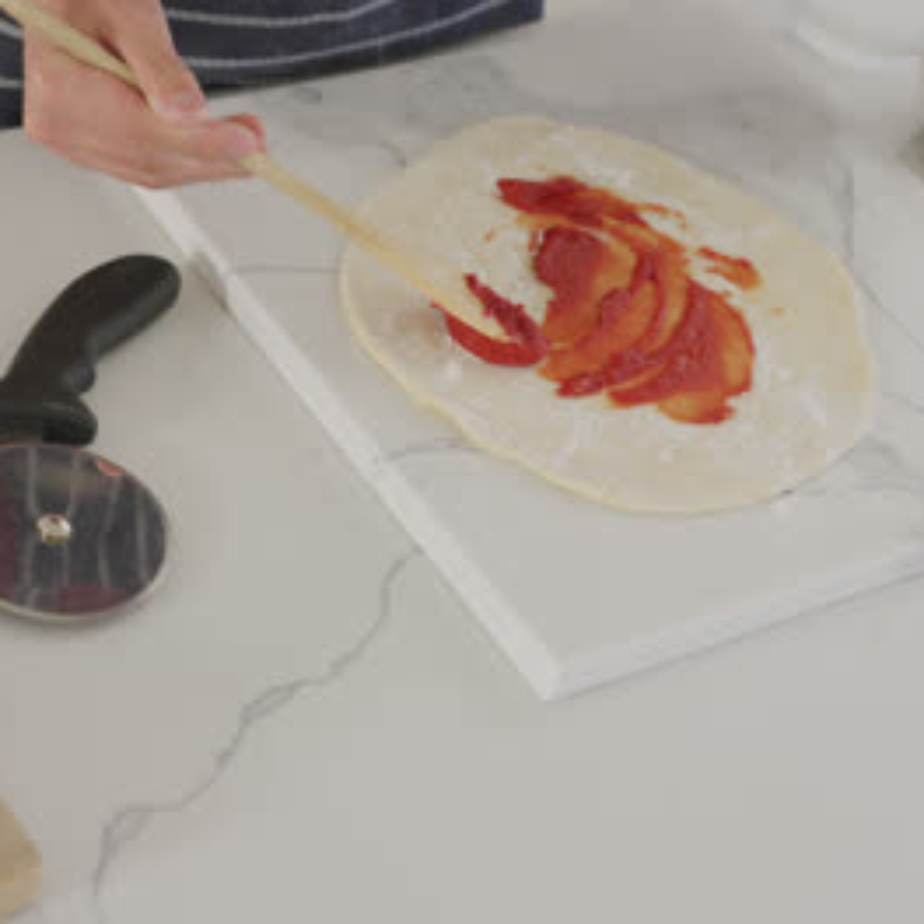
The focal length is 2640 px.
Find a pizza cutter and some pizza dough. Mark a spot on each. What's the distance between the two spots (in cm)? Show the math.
Pizza cutter: at (47, 467), depth ≈ 114.3 cm
Pizza dough: at (600, 432), depth ≈ 121.1 cm
Offset across the image ≈ 24.4 cm
Depth offset = 121.1 − 114.3 = 6.8 cm
Straight-line distance = √(offset across the image² + depth offset²) = √(24.4² + 6.8²) = 25.3 cm
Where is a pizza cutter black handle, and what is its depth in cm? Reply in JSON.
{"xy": [68, 355], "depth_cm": 118.9}
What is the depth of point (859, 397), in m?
1.266
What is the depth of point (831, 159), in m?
1.438
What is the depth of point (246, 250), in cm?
126.4
